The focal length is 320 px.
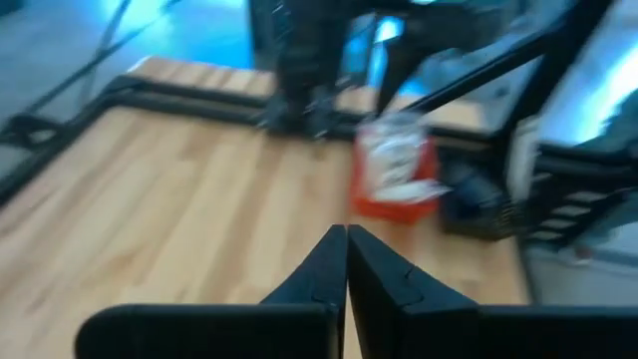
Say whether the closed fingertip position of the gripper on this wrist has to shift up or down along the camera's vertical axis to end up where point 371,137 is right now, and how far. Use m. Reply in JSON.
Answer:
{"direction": "up", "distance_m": 0.087}

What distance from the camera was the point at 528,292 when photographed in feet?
1.363

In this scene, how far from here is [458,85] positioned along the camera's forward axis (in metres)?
0.479

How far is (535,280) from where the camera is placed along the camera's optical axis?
427 millimetres

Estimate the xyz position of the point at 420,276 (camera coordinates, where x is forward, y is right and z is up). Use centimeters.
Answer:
(6.9, 2.1, -2.0)

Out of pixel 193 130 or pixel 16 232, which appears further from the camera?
pixel 193 130

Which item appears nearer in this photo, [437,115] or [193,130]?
[193,130]

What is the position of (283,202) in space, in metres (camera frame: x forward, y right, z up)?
(0.492, -0.057, -0.031)

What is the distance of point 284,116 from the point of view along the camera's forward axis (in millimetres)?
579

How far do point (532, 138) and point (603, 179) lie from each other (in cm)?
18.0

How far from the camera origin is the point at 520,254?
0.453m

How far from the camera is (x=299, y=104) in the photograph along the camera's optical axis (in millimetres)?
553

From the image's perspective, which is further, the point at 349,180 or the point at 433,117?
the point at 433,117

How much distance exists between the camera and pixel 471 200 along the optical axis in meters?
0.449

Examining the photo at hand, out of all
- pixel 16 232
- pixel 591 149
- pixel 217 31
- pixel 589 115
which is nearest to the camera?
pixel 16 232

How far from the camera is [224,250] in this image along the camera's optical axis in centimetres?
43.3

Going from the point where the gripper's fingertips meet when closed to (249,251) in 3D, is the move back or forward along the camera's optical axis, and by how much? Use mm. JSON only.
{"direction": "forward", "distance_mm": 325}

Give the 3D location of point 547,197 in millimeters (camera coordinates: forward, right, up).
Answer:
(589, 418, -28)

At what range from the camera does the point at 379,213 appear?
1.560ft

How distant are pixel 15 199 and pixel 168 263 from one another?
26.6 cm

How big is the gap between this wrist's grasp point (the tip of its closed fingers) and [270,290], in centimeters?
32.0

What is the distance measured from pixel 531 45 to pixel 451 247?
29.0 centimetres

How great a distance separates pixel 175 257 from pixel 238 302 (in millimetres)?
107

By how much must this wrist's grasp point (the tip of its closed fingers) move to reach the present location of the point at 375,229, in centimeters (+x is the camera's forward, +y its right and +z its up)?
(35.9, 6.8, -4.9)

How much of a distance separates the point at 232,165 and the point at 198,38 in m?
2.532

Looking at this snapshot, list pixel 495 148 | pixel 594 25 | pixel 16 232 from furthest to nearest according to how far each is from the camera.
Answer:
pixel 495 148 > pixel 16 232 > pixel 594 25

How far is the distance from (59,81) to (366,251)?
2.780 m
